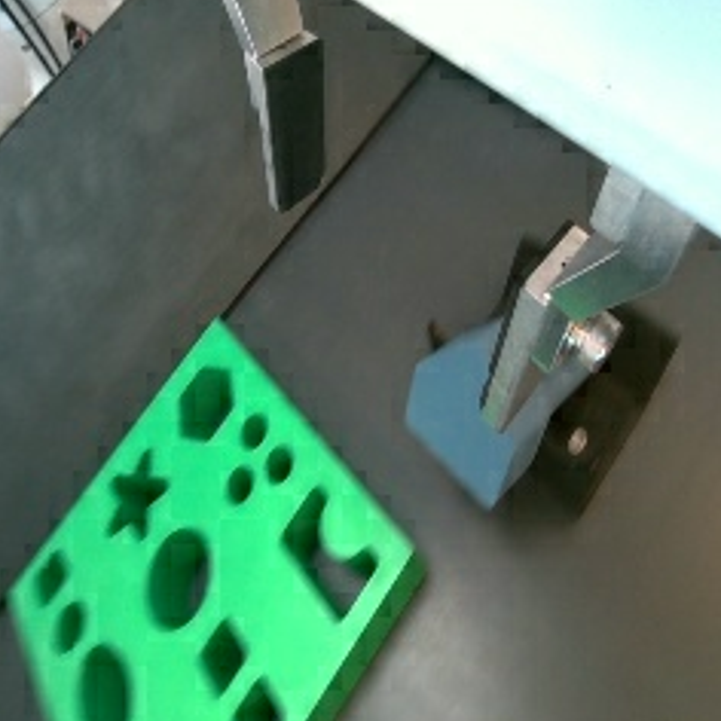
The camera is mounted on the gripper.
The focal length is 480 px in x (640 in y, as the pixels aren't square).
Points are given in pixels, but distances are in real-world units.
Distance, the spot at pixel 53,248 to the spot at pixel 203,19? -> About 20.7 cm
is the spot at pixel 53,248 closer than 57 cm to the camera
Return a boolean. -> True
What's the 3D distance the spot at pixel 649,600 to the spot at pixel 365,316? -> About 26.2 cm
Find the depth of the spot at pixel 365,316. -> About 42.8 cm
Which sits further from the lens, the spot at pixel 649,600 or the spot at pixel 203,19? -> The spot at pixel 203,19
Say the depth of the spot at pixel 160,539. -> About 34.7 cm
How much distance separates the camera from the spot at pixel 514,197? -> About 42.9 cm
